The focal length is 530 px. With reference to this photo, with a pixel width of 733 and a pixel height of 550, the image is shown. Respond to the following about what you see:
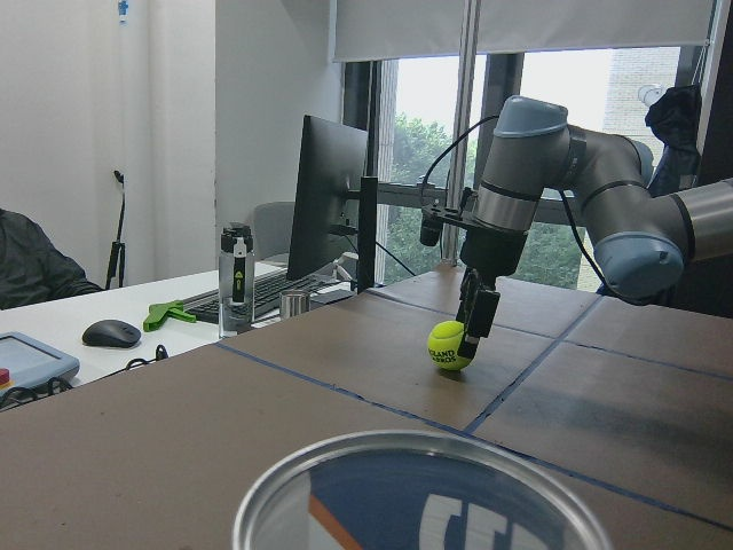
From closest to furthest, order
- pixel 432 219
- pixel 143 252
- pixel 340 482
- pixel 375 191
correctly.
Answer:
pixel 340 482 < pixel 432 219 < pixel 375 191 < pixel 143 252

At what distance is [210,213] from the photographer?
237.3 cm

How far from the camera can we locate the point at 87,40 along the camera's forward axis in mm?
2444

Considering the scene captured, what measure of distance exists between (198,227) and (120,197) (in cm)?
58.7

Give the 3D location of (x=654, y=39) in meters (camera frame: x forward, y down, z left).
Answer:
(2.120, -0.954, -1.149)

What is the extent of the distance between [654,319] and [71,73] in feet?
8.35

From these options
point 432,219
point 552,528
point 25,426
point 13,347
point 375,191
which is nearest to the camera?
point 552,528

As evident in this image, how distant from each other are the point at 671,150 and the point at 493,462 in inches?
79.62

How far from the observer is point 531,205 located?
1.975ft

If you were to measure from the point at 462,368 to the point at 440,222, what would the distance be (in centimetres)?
20.9

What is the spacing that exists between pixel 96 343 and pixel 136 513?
2.228 ft

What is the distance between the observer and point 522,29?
2.35m

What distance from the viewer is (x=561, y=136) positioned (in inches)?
22.51

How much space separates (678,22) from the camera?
81.54 inches

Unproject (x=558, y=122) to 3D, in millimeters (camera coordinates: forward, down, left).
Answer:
(566, -166, -203)

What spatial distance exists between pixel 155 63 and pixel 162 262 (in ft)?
2.99

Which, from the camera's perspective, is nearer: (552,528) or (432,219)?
(552,528)

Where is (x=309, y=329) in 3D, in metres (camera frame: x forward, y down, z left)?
(0.866, 0.083, 0.093)

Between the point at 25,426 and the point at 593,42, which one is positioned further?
the point at 593,42

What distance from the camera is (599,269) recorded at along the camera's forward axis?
0.56 m

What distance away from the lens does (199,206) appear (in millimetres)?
2397

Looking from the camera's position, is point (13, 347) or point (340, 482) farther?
point (13, 347)

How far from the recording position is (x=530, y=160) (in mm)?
575
